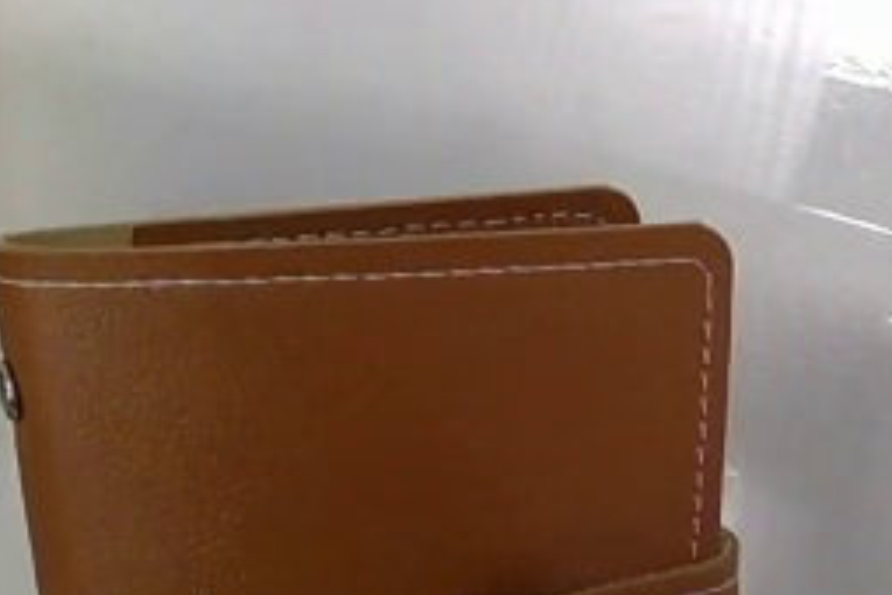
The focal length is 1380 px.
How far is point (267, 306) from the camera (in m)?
0.14
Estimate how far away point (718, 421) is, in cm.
14.6
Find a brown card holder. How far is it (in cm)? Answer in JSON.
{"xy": [316, 425], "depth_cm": 14.2}
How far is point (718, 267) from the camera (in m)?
0.14
